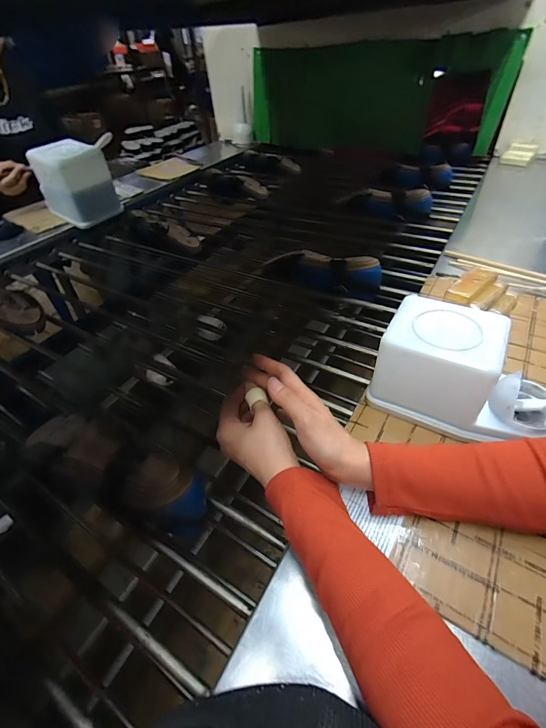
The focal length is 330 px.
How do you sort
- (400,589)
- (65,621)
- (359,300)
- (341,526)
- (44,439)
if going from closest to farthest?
(400,589), (341,526), (44,439), (359,300), (65,621)

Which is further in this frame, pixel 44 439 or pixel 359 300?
pixel 359 300

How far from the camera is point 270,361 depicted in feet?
1.16

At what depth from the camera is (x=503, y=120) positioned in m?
1.06

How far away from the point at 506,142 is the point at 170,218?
1116 millimetres

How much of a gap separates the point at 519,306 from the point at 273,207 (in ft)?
2.48

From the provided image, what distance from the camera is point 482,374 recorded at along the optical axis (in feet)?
0.99

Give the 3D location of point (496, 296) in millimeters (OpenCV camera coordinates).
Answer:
(340, -103, 505)

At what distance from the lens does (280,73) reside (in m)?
1.30

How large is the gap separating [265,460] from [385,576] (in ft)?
0.42

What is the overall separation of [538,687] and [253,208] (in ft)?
3.71

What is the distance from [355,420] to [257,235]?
679 millimetres

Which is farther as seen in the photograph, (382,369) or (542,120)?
(542,120)

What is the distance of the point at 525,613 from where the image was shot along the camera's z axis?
0.833ft

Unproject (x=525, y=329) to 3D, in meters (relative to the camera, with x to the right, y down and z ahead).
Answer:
(0.366, -0.049, 0.480)

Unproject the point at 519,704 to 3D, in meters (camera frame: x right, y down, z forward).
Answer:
(0.167, 0.231, 0.225)

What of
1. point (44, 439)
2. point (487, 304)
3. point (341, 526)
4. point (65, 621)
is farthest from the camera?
point (65, 621)

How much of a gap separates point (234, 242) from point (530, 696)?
0.93 m

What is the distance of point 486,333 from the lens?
32.8 cm

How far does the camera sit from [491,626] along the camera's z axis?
24.9cm

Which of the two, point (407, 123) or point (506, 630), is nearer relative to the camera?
point (506, 630)

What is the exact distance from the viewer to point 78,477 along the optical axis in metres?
0.35

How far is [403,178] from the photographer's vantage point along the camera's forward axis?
1081mm
